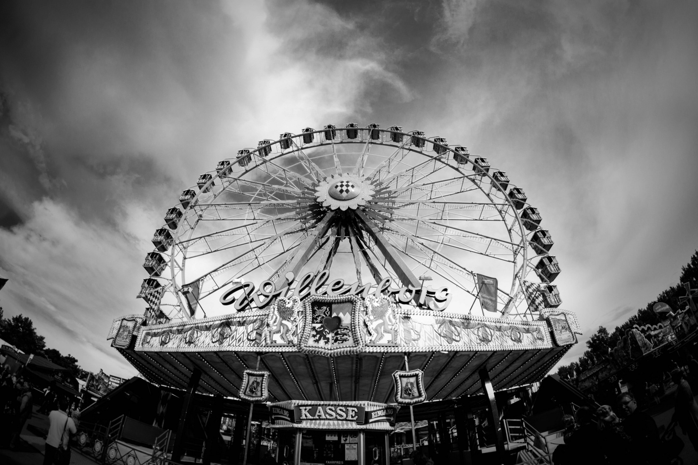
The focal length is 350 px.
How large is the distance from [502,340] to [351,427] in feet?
23.0

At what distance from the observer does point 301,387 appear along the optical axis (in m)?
19.1

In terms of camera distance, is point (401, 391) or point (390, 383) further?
point (390, 383)

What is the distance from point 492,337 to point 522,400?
443 inches

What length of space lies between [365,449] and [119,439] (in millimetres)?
12558

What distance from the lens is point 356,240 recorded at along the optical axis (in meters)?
22.1

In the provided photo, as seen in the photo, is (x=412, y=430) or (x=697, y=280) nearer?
(x=412, y=430)

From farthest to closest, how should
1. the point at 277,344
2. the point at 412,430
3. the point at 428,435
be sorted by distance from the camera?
the point at 428,435, the point at 277,344, the point at 412,430

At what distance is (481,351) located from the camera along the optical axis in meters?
14.1

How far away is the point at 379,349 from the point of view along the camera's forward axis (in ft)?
43.4

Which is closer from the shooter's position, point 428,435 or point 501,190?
point 501,190

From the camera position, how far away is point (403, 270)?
17913mm

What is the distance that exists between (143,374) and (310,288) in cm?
1433

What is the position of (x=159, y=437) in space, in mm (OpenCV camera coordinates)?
(-9660, 10431, 17483)

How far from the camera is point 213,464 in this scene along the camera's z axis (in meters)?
18.3

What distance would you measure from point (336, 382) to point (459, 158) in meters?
16.2

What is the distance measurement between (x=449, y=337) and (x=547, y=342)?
4687 mm

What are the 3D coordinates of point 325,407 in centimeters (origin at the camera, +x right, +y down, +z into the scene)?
(-84, 630, 1250)

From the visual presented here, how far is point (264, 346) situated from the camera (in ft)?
44.7

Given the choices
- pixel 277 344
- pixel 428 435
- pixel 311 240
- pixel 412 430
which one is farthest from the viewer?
pixel 428 435

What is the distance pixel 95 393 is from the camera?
33797 millimetres

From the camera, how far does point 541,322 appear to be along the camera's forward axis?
15255 millimetres

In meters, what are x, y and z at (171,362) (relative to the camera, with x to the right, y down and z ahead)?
(-8.88, 6.53, 17.22)
